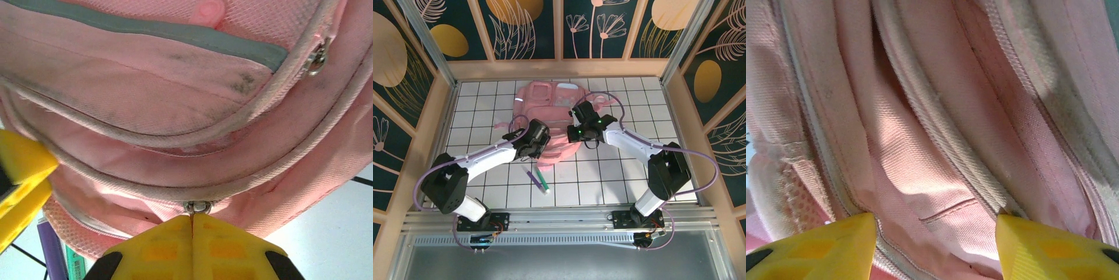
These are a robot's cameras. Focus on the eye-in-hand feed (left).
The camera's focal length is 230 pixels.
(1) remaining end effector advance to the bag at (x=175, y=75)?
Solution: 0.051 m.
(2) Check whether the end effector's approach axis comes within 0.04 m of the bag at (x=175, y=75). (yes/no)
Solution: No.
